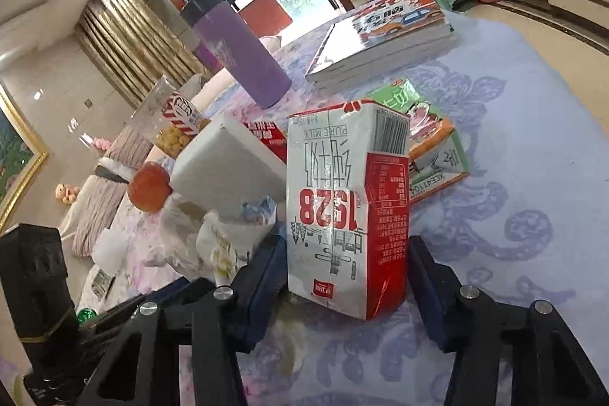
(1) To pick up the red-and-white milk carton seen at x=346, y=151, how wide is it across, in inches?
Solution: 2.0
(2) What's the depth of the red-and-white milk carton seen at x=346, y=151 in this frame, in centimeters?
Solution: 9.6
